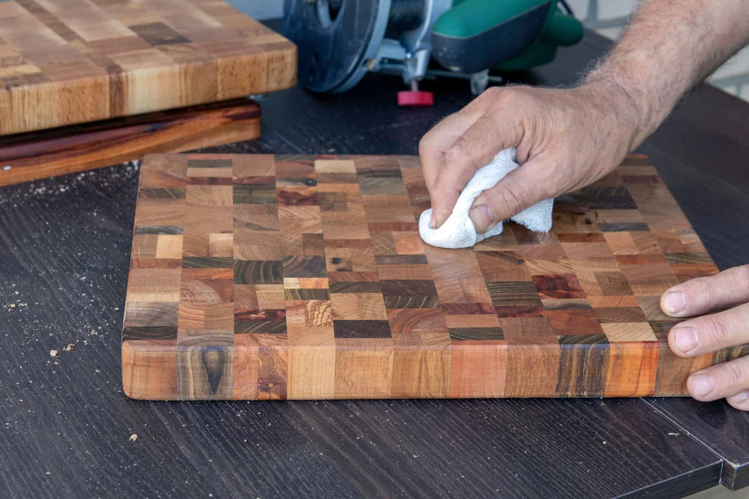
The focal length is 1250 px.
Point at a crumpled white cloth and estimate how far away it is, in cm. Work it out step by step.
Position in the image: (471, 191)
Opposite edges: (422, 236), (552, 199)
Span in the image = sqrt((552 - 422)^2 + (236 - 199)^2) = 135 px
Actual span: about 10.0 cm
Distance = focal length * actual span / span in the image = 1250 * 10.0 / 135 = 92.6 cm
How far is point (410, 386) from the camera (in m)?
0.827
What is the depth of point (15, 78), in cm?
100.5
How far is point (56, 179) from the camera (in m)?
1.043
